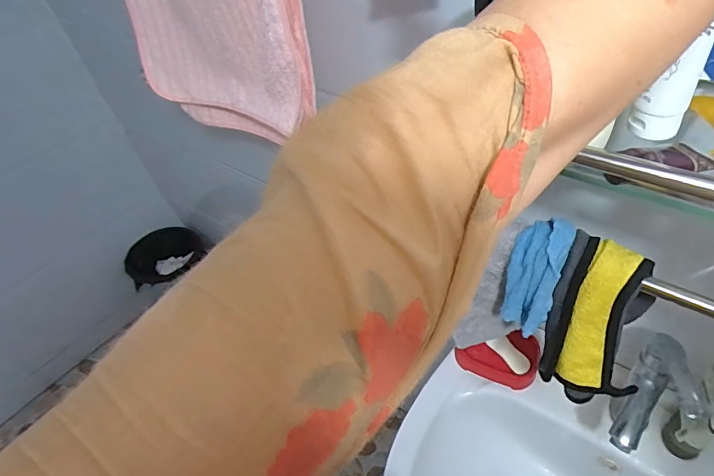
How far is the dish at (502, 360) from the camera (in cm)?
71.1
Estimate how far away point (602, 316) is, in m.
0.398
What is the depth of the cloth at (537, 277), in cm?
42.3
